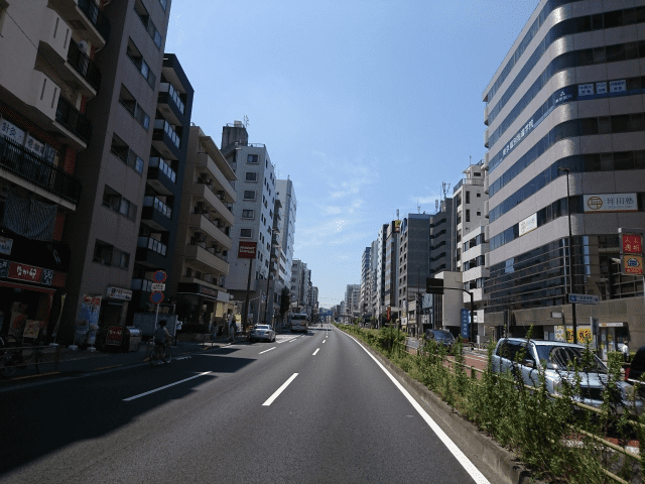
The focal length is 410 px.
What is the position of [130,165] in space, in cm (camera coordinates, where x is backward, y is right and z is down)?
(-2527, -1194, -473)

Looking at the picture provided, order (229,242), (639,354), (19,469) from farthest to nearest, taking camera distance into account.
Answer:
(229,242), (639,354), (19,469)

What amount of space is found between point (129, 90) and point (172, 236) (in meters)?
12.3

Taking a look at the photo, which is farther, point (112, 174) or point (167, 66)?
point (167, 66)

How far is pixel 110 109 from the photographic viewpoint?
72.7ft

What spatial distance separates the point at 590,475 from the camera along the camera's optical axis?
341 centimetres

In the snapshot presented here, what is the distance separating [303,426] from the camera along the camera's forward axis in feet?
21.5

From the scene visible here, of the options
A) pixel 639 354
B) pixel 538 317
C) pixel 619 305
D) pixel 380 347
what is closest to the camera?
pixel 639 354

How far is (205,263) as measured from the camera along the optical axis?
130 ft

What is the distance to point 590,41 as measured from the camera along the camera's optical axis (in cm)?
3394

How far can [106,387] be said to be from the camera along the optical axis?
951 centimetres

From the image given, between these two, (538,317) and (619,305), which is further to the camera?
(538,317)

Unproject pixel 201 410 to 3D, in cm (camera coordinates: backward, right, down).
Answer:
(-735, -220, 305)

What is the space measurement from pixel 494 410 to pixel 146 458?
436 cm

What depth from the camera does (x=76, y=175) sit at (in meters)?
21.2

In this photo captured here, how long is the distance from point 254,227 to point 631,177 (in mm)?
49863

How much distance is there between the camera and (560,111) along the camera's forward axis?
3406 cm

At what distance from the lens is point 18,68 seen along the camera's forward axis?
1523 centimetres

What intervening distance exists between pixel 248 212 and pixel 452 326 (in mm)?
39900

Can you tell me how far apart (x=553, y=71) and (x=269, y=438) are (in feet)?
133

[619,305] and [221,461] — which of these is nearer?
[221,461]

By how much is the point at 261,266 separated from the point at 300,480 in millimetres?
67865

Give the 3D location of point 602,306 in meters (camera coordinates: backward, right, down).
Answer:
(-29.27, 20.14, 4.61)
